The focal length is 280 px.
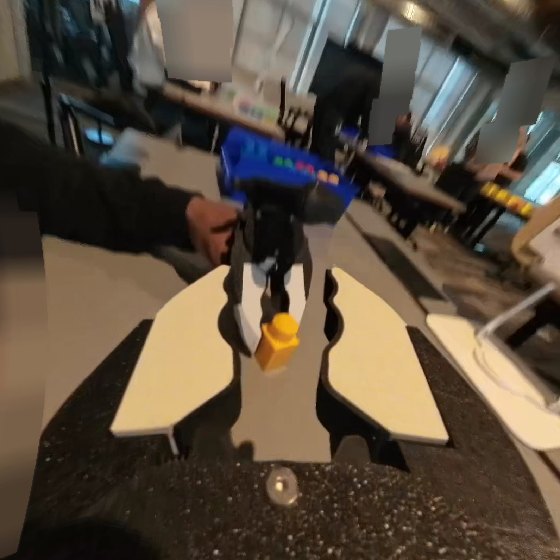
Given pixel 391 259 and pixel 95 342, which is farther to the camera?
pixel 391 259

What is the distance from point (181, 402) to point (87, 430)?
0.063ft

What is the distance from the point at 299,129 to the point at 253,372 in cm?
471.9

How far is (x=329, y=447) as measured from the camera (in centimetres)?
25.4

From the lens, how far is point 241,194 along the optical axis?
59.1 cm

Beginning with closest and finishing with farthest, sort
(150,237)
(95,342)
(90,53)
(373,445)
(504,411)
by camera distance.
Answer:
1. (373,445)
2. (95,342)
3. (150,237)
4. (504,411)
5. (90,53)

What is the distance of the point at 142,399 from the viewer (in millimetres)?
66

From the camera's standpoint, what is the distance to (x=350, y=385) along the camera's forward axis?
70 millimetres

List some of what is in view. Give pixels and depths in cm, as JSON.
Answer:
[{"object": "yellow block", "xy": [276, 347], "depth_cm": 27.2}, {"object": "grey table", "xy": [282, 417], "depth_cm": 25.9}, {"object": "blue bin", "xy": [271, 168], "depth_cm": 57.0}]

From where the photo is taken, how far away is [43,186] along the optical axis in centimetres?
31.5

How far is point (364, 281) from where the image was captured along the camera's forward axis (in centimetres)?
53.4

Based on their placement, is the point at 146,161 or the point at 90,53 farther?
the point at 90,53

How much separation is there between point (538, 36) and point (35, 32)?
22.781 feet

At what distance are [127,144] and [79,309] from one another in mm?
522

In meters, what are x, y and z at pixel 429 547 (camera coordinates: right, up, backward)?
(0.022, -0.040, -0.041)

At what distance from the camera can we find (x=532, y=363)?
220.7 cm

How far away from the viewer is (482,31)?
4953mm

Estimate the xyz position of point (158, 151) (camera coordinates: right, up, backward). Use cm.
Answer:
(-28.9, 30.5, -68.1)
